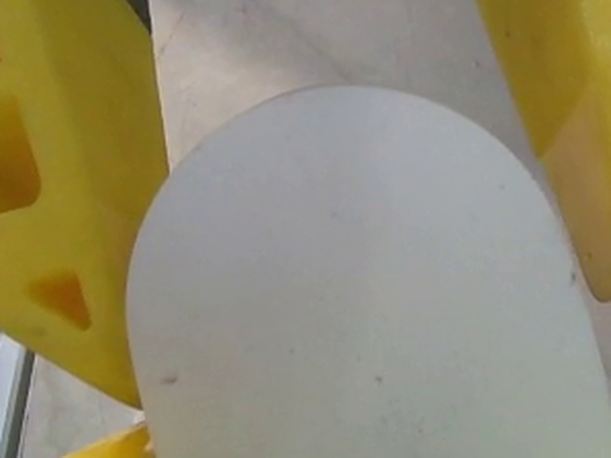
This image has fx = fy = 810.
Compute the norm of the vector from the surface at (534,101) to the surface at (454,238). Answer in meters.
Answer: It comes to 0.034 m.
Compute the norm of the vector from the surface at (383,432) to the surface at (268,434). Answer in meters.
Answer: It comes to 0.010 m.
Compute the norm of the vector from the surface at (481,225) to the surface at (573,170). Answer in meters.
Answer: It comes to 0.025 m.
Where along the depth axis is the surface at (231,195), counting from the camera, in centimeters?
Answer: Depth: 6.9 cm.
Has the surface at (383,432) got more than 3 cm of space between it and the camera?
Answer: yes
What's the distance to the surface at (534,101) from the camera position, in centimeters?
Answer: Roughly 9.3 cm.
